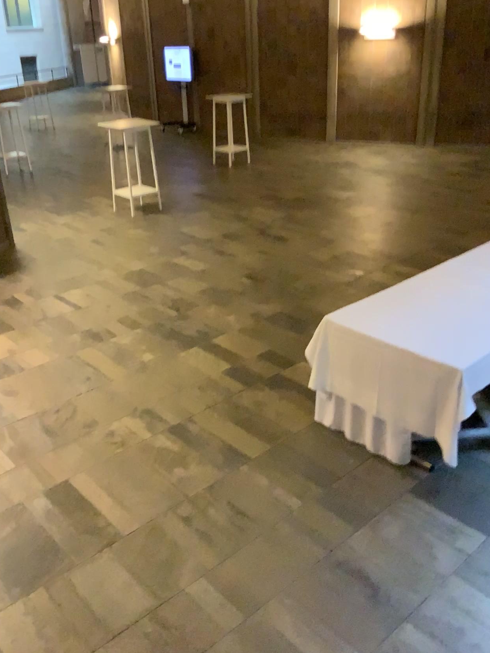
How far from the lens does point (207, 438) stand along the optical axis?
149 inches

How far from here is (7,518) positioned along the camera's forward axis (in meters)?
3.20

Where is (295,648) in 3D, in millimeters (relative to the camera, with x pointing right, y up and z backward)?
(200, -1264, -2488)

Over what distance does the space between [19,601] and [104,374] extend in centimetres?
197

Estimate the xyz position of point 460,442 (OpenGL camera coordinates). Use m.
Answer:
(1.22, -0.65, -3.57)

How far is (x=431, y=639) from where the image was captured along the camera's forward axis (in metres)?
2.52

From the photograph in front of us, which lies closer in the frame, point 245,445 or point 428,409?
point 428,409

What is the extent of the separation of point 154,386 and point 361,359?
1.57m

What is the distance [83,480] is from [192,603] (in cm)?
107

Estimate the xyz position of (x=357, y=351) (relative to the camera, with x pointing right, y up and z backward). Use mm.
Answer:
(619, -134, -3450)

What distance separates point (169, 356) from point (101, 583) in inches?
83.9

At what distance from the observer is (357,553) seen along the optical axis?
293 centimetres

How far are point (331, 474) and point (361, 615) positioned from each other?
917mm

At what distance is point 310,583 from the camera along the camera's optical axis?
2.78m

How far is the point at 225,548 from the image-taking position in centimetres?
299

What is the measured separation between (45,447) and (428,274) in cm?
264

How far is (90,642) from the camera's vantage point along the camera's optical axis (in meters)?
2.54

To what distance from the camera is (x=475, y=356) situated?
313 cm

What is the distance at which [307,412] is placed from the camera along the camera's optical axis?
4.01 meters
